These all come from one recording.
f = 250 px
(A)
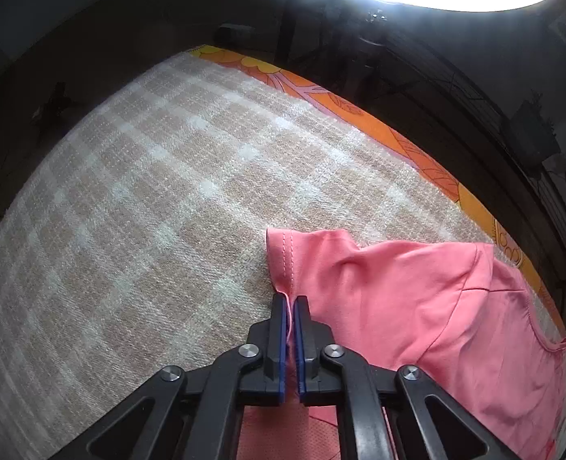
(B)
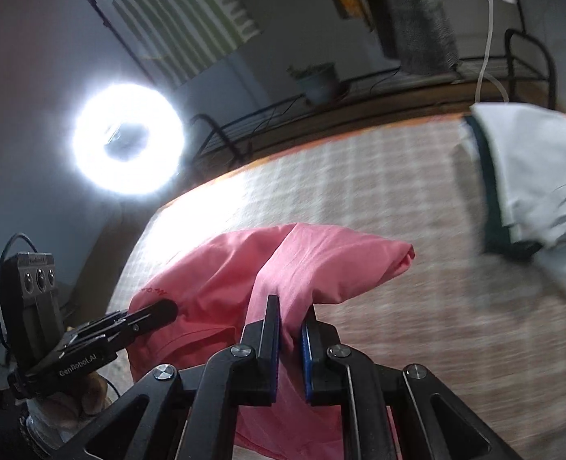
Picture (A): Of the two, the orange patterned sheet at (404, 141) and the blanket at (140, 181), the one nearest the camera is the blanket.
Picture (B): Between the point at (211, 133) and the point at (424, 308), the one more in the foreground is the point at (424, 308).
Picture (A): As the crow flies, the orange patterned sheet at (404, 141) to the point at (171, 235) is 192 mm.
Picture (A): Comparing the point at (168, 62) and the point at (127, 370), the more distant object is the point at (168, 62).
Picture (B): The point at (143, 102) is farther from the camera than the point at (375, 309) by 231 mm.
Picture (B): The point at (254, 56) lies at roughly 1063 mm from the camera.
